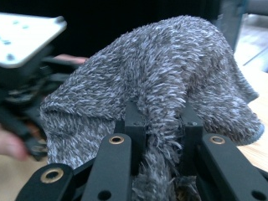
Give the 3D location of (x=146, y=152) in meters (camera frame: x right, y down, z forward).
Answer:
(0.006, 0.023, 0.080)

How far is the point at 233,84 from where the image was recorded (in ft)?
0.44

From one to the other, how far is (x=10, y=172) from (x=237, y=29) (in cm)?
197.8

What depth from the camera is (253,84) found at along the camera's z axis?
40.2cm

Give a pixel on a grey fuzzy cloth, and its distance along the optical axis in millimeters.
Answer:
(165,71), 89 millimeters

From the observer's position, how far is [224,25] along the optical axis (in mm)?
1611

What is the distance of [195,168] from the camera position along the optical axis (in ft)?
0.25

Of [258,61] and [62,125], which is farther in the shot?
[258,61]

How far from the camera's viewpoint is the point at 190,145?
76 millimetres

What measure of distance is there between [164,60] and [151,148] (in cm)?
4.4

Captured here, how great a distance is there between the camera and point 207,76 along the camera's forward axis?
0.358 ft

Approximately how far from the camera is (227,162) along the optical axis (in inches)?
2.29

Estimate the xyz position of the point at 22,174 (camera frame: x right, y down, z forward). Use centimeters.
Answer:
(-16.3, 10.8, 27.1)

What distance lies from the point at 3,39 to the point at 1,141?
0.08 metres

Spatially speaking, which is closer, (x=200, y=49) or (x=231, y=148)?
(x=231, y=148)

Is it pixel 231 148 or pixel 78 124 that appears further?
pixel 78 124

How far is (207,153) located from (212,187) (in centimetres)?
1.3

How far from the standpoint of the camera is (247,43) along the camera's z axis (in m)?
2.16
